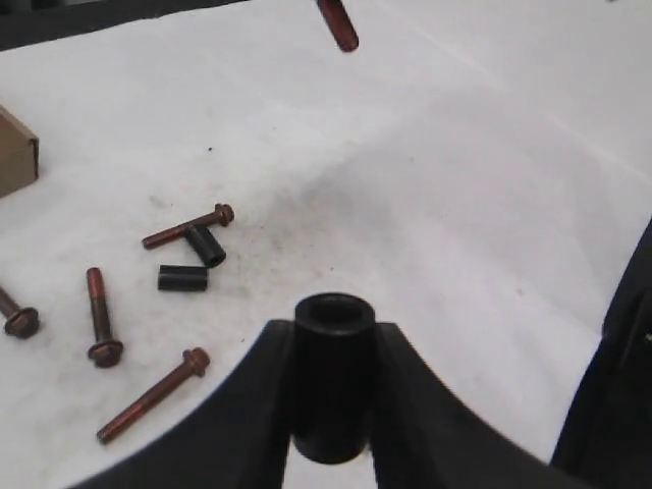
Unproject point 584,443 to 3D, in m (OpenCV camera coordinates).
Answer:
(0.190, 0.163, 0.375)

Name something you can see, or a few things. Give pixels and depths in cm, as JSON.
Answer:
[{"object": "upright black sleeve", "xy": [332, 382], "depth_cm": 10.3}]

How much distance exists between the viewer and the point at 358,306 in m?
0.111

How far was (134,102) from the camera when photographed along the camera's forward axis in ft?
1.614

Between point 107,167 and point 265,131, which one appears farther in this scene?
point 265,131

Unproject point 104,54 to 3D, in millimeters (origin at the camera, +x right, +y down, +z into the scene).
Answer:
(-231, -175, 528)

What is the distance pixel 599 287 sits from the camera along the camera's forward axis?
1.682 ft

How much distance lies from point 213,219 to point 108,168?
0.102m

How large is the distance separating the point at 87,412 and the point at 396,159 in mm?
386

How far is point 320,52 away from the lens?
2.197ft

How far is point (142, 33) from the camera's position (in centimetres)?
57.5

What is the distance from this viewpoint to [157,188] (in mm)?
427

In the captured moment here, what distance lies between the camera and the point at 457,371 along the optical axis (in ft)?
1.289

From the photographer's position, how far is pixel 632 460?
14.63 inches

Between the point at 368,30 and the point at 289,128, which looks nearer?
the point at 289,128

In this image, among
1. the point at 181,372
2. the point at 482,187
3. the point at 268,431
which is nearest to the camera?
the point at 268,431

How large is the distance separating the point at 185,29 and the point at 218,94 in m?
0.126

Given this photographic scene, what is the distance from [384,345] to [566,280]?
18.30 inches
